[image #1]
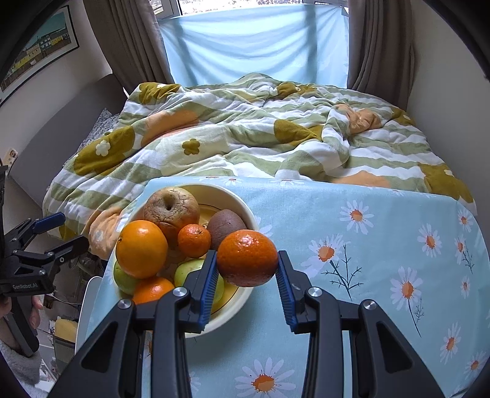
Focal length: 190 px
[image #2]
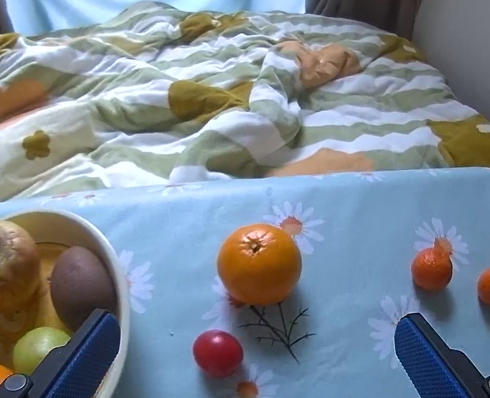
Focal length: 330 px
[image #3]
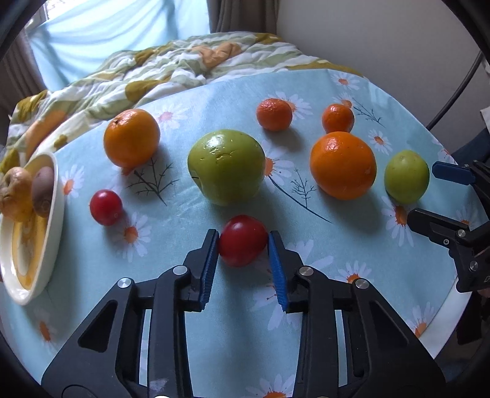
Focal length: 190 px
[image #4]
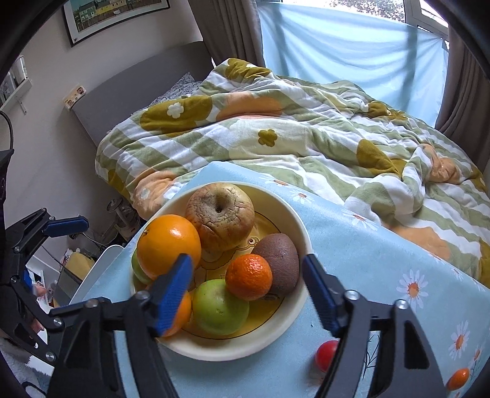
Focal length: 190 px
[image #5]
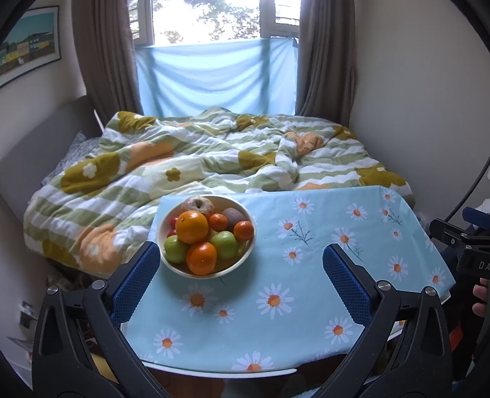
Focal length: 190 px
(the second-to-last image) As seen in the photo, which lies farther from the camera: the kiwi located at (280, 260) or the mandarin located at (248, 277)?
The kiwi.

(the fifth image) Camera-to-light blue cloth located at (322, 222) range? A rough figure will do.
About 42 cm.

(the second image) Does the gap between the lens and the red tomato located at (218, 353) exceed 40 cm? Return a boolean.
False

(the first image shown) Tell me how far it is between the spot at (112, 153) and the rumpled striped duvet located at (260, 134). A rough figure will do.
About 63 cm.

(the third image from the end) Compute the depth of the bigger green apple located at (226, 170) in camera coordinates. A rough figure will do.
About 11 cm.

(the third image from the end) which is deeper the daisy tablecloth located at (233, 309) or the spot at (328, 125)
The spot at (328, 125).

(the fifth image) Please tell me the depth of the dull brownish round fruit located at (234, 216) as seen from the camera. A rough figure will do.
About 39 cm.

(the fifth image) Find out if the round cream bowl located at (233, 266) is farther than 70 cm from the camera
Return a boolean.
False

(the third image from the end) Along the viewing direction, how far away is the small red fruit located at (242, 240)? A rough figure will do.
About 11 cm.

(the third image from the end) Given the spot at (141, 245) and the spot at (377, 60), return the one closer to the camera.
The spot at (141, 245).

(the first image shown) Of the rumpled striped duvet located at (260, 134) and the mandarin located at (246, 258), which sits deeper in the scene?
The rumpled striped duvet.

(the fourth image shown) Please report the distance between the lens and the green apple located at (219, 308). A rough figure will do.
About 13 cm.

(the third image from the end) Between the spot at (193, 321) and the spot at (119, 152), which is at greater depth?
The spot at (119, 152).

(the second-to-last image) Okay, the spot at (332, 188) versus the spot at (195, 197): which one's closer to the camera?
The spot at (195, 197).

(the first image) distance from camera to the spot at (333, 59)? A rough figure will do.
About 90 cm.

